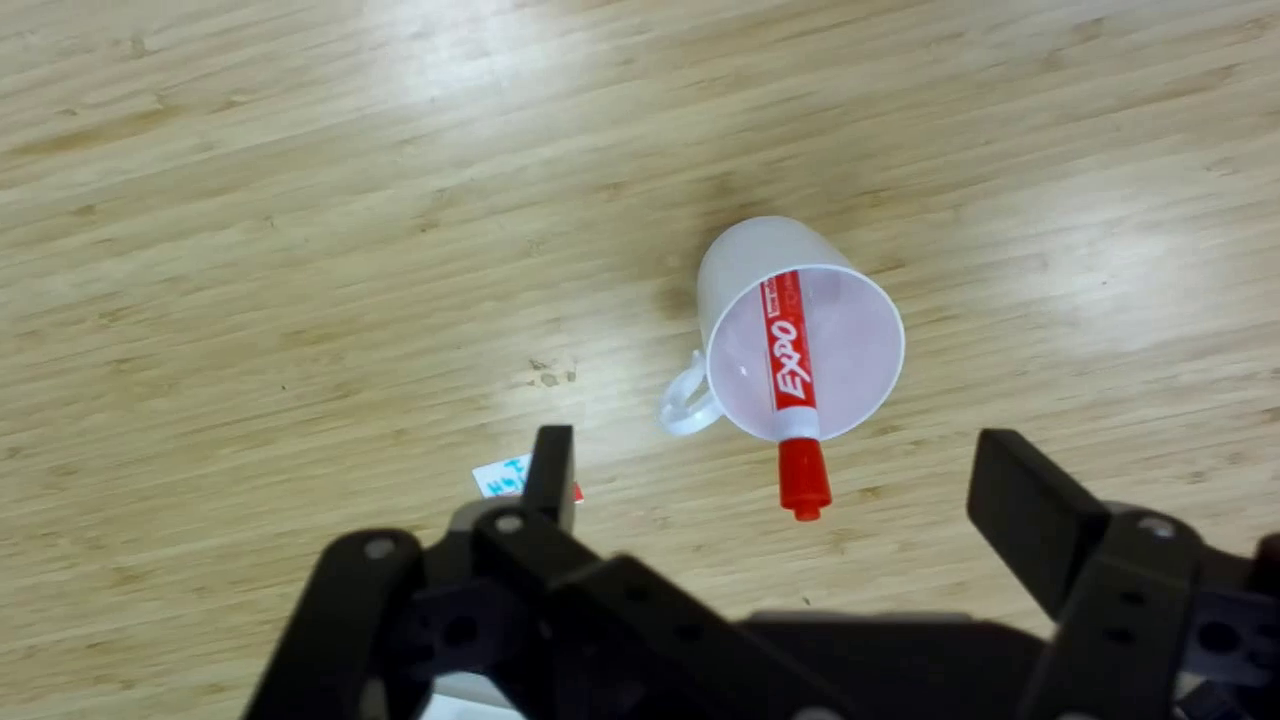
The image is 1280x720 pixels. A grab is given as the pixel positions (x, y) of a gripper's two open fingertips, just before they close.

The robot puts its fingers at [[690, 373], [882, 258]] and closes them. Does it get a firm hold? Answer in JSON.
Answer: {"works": true}

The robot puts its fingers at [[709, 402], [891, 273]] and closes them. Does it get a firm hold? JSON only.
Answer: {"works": true}

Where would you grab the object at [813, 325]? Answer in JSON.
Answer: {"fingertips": [[692, 389], [907, 292]]}

